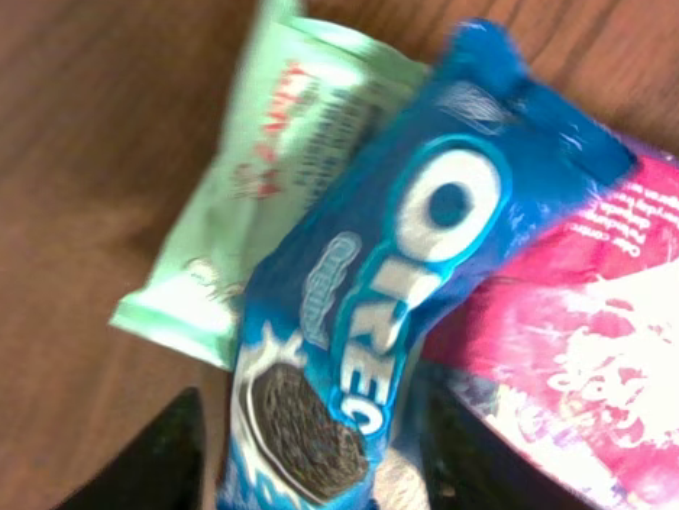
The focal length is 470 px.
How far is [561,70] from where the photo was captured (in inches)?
7.70

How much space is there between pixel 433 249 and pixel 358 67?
6.8 cm

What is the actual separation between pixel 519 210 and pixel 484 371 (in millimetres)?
51

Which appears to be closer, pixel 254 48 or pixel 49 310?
pixel 254 48

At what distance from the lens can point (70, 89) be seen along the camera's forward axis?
0.172 meters

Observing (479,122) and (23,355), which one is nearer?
(479,122)

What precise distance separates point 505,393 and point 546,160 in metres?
0.065

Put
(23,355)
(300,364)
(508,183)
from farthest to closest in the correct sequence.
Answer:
(23,355)
(300,364)
(508,183)

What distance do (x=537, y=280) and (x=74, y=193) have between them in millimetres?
165

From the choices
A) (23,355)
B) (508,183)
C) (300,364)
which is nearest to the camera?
(508,183)

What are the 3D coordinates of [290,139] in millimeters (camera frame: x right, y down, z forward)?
(-15, -36, 144)

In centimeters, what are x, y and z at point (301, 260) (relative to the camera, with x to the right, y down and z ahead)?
(-1.1, 0.1, 13.5)

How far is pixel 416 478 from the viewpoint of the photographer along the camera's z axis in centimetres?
15.1

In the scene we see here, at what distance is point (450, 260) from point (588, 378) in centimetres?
6.3

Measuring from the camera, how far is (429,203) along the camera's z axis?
111 millimetres

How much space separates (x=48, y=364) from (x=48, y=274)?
1.39 inches

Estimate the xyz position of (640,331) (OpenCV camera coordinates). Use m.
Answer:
(0.083, 0.021, 0.137)

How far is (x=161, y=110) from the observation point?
177mm

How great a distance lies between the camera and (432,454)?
83mm

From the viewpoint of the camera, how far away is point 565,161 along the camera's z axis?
11.2 centimetres

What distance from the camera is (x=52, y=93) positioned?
0.563 feet

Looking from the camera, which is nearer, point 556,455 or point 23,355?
point 556,455

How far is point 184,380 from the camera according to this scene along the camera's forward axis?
18.1 centimetres
